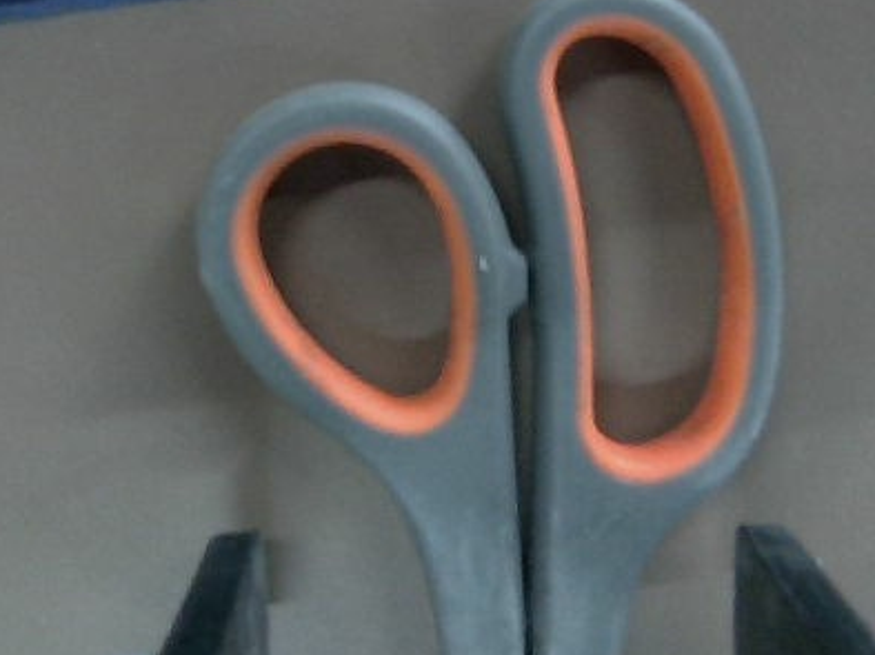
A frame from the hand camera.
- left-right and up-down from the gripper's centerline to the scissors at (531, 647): 4 mm to the right, 4 mm down
